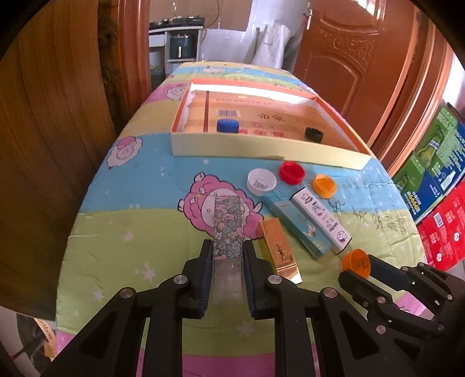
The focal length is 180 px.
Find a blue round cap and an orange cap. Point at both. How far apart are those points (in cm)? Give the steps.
Blue round cap: at (230, 126), depth ≈ 22.2 cm
Orange cap: at (356, 261), depth ≈ 12.3 cm
Offset in the image plane ≈ 18.7 cm
Depth offset = 22.2 - 12.3 = 9.9 cm
Total distance = √(offset in the image plane² + depth offset²) = √(18.7² + 9.9²) = 21.2 cm
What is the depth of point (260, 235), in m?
0.146
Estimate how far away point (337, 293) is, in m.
0.063
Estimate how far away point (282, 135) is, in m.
0.243
